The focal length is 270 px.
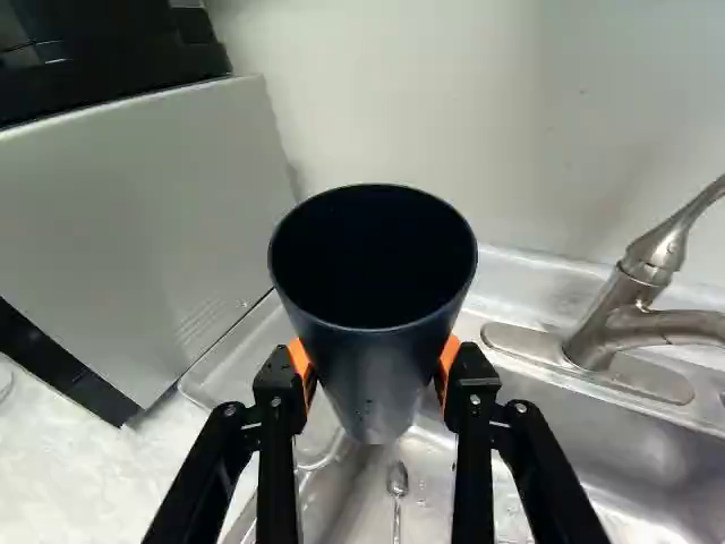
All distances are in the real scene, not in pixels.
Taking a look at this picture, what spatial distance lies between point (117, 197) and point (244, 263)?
17.0 centimetres

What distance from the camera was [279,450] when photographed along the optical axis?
10.2cm

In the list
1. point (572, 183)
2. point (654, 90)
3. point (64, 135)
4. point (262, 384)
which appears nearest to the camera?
point (262, 384)

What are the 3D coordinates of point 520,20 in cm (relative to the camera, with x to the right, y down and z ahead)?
(15.4, -27.2, 27.3)

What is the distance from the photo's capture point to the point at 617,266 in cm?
28.5

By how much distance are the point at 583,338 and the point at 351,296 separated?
0.341m

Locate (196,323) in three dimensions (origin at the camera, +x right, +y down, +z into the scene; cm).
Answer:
(-23.2, 5.3, 35.7)

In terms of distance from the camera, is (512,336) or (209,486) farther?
(512,336)

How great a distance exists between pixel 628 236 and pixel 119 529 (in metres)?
0.677

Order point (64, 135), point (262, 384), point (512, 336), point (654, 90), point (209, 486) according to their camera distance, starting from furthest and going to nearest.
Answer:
point (512, 336), point (654, 90), point (64, 135), point (262, 384), point (209, 486)

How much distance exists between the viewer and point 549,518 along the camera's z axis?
85 mm

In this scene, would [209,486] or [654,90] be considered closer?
[209,486]

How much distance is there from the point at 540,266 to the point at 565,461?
37.1cm

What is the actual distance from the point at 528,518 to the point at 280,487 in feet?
0.304

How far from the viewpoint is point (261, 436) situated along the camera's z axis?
0.354 feet

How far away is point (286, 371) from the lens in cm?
12.8

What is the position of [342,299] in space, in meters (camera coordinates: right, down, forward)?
(-0.016, 0.009, 0.146)

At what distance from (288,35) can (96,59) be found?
22.8 centimetres

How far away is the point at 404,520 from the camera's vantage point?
16.39 inches

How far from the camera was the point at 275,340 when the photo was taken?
43.2 centimetres

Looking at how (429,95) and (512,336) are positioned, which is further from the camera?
(512,336)

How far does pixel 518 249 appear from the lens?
1.380 ft

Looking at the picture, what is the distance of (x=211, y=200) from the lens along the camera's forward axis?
0.333 meters
